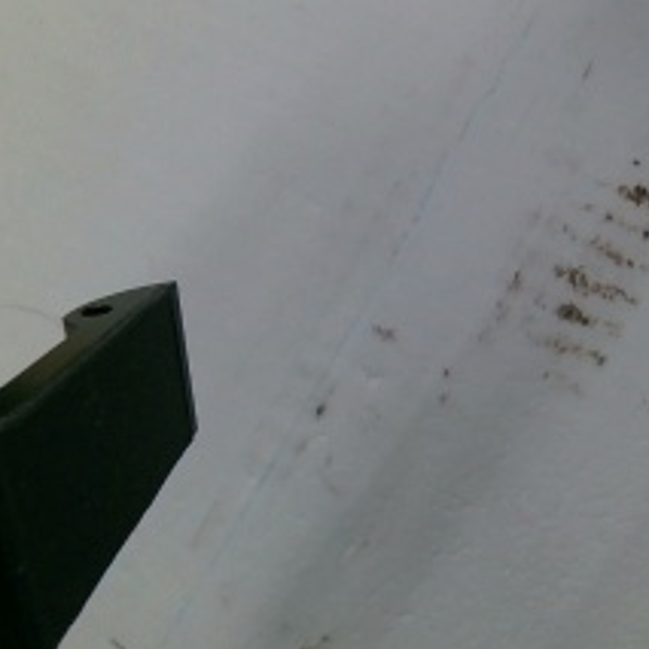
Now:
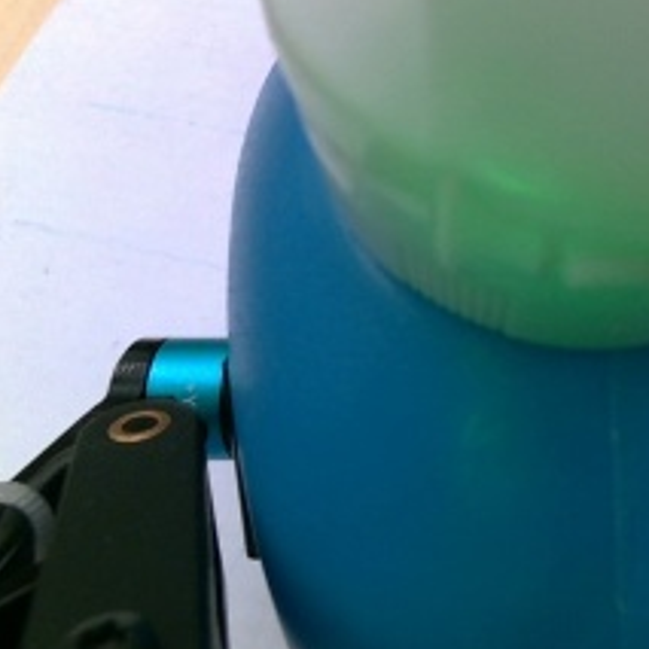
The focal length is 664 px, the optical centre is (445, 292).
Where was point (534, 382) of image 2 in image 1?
out of view
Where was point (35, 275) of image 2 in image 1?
out of view
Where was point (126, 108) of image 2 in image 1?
out of view
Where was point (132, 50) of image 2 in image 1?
out of view
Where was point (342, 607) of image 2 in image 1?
out of view
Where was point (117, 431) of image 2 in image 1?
on the gripper
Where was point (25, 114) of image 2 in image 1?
out of view
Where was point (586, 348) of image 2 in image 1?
out of view
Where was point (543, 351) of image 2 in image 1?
out of view
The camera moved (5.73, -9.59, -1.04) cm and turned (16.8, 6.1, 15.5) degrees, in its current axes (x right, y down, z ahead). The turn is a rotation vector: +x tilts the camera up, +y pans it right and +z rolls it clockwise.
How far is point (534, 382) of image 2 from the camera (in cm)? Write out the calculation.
In image 1: out of view, so can't triangulate
Depth ≈ 6.6 cm
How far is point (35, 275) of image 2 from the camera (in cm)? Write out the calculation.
In image 1: out of view, so can't triangulate
Depth ≈ 29.2 cm
